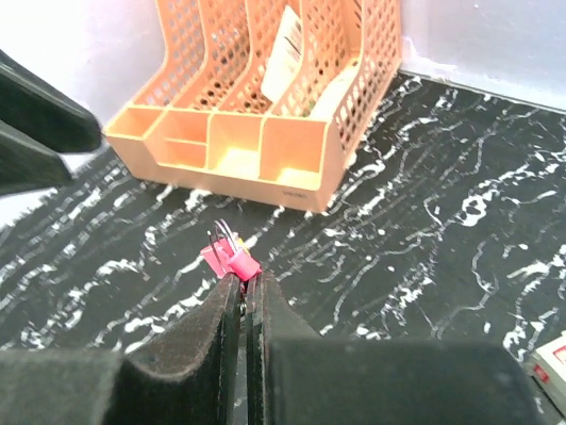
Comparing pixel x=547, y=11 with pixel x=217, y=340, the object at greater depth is pixel x=547, y=11.
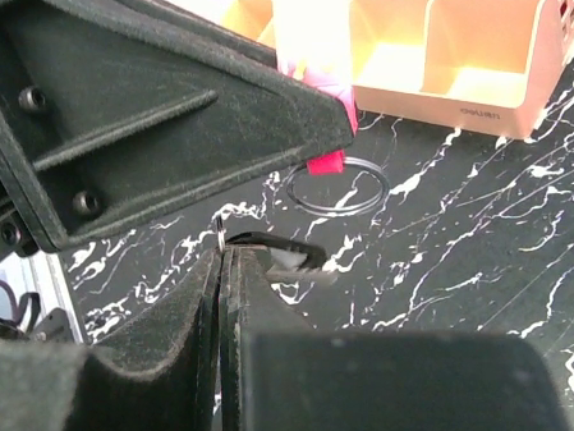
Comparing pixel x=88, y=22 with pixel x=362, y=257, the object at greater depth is pixel x=362, y=257.
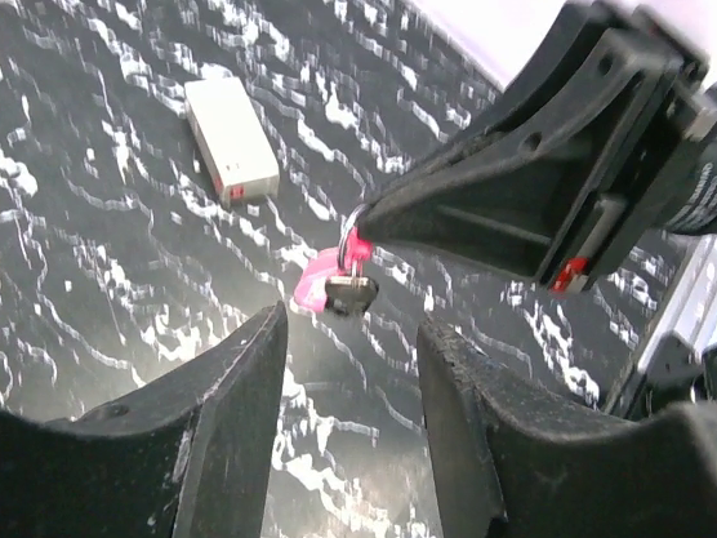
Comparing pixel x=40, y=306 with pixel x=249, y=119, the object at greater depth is pixel x=249, y=119.
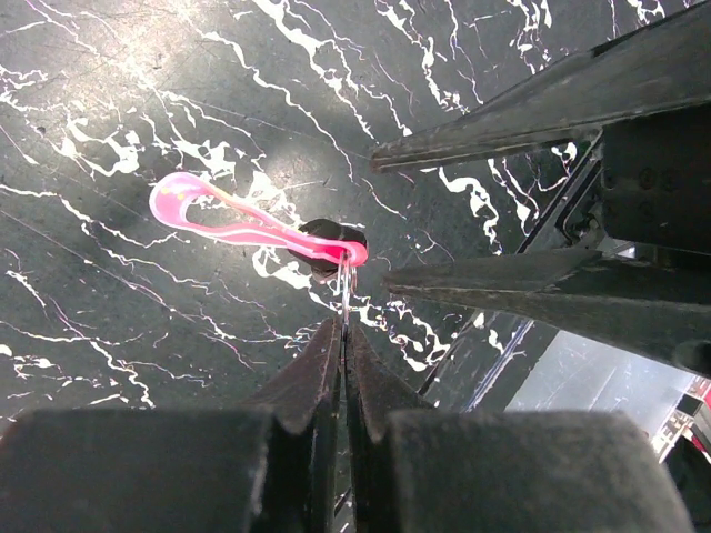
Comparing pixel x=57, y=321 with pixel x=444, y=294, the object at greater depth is pixel x=57, y=321.
